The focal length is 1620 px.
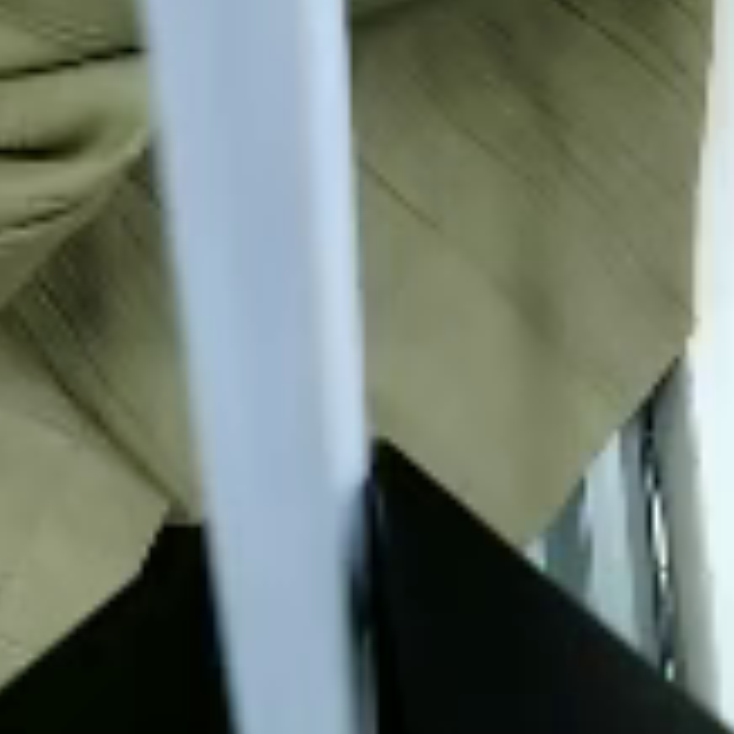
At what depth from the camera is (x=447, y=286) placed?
277 millimetres

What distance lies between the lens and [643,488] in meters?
0.299

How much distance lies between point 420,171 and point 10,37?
0.086 metres

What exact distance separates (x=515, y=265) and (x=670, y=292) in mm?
30

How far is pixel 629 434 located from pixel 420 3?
0.087 metres

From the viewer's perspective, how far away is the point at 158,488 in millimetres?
250

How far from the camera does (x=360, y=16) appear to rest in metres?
0.266

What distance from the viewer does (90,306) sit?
254 mm

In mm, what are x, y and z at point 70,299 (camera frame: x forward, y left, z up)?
(253, 47, 11)

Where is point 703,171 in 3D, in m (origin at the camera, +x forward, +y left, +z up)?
(0.294, -0.061, 0.035)

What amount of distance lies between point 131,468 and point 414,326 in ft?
0.184

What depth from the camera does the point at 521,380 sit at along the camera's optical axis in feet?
0.924

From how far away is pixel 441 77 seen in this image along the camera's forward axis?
0.274 metres

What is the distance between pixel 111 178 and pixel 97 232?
0.041 metres

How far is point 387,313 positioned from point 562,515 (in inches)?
2.09

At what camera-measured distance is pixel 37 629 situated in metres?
0.240

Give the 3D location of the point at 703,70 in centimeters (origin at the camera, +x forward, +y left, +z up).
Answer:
(28.6, -6.0, 5.2)

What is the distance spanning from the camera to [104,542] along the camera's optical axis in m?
0.243
